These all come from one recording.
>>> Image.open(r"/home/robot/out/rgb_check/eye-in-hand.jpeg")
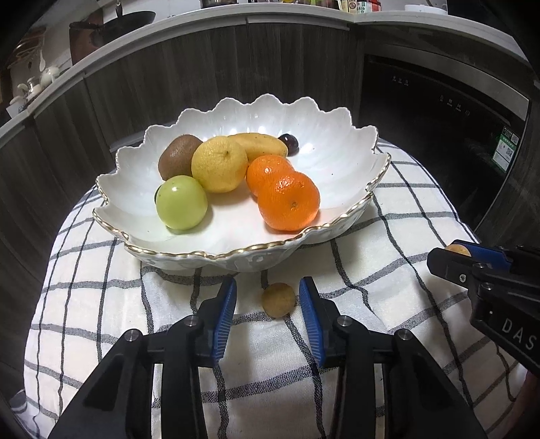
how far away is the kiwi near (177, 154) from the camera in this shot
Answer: 0.198 m
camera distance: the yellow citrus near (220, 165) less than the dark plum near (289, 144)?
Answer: yep
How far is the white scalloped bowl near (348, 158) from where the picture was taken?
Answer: 0.201 m
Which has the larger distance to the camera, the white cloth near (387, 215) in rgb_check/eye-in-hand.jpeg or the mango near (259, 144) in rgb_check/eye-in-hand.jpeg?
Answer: the mango
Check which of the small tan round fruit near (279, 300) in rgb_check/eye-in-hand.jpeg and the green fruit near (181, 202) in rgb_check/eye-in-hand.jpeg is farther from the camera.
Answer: the green fruit
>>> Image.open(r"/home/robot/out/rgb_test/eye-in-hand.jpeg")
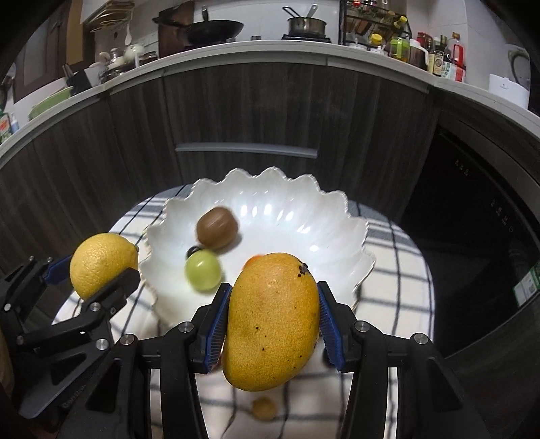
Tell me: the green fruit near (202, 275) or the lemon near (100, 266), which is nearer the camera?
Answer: the lemon
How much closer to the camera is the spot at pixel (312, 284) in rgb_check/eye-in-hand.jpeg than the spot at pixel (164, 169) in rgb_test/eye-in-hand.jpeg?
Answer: 0.751 m
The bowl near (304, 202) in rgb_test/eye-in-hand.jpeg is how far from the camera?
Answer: 0.327 m
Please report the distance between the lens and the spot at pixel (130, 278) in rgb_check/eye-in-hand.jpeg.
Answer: 0.157 m
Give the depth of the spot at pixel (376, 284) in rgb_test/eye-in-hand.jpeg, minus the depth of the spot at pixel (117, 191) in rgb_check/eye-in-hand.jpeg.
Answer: 0.100 m
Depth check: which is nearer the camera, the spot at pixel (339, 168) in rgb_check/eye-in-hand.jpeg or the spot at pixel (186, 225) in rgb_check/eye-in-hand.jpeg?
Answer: the spot at pixel (186, 225) in rgb_check/eye-in-hand.jpeg
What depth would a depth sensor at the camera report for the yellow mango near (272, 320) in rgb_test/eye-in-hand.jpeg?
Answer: 0.086 m
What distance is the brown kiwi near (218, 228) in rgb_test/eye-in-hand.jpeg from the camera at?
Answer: 0.273 m
